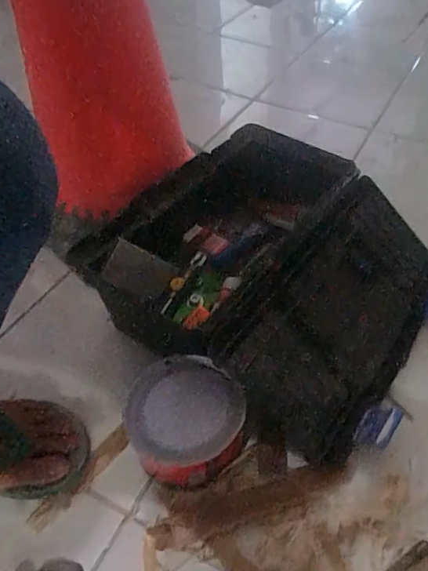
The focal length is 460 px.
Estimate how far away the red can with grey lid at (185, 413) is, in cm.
52.9
